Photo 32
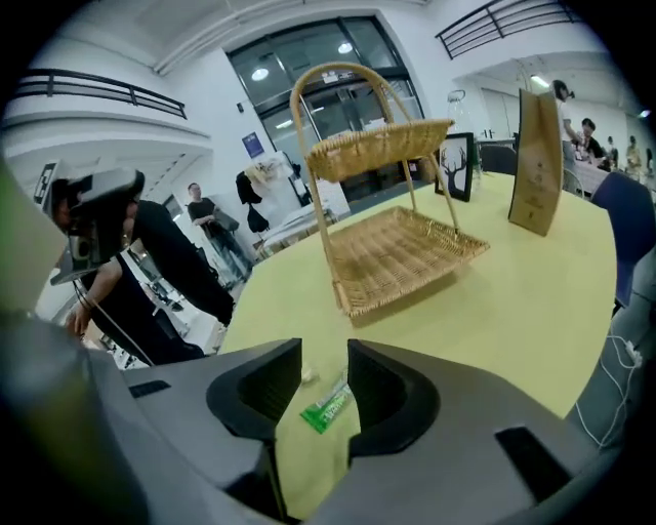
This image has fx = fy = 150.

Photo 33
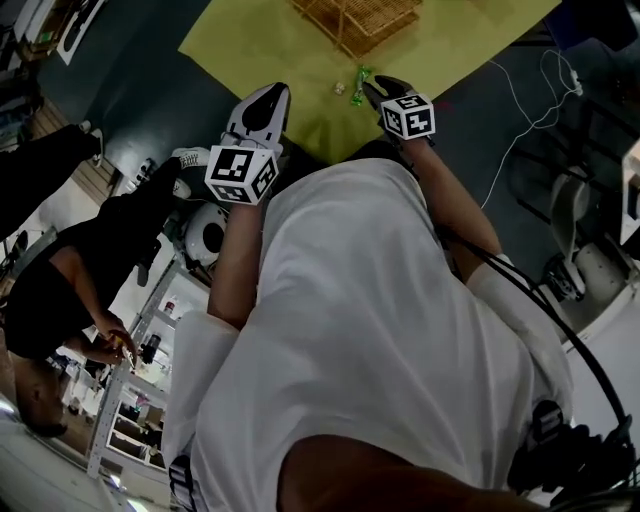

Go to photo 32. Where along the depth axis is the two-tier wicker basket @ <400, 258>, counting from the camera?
around 0.26m

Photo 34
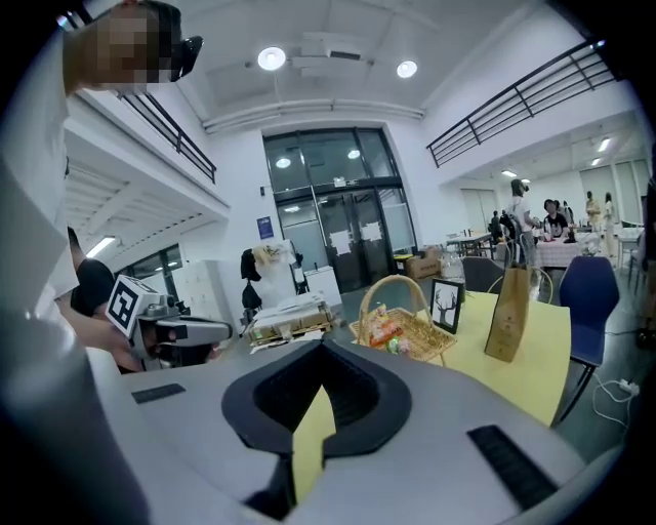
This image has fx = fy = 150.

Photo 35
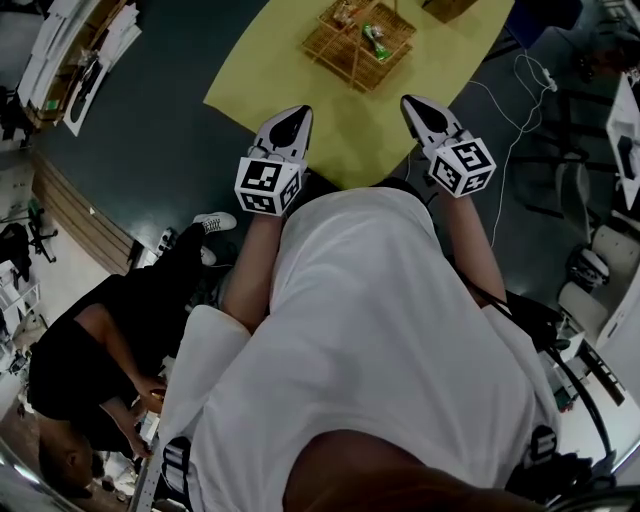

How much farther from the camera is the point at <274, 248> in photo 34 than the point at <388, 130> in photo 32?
2.74m

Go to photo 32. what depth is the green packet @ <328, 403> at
around 0.13m

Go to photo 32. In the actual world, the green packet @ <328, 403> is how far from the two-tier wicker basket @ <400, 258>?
around 0.24m

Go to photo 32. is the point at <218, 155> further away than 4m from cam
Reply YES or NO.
NO

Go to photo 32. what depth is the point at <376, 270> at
around 0.26m

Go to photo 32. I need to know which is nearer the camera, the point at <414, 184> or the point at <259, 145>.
the point at <259, 145>

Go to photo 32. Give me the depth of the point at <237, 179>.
around 2.34m

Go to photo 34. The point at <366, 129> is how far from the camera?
around 3.74m

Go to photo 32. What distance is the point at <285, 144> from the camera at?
around 2.61m

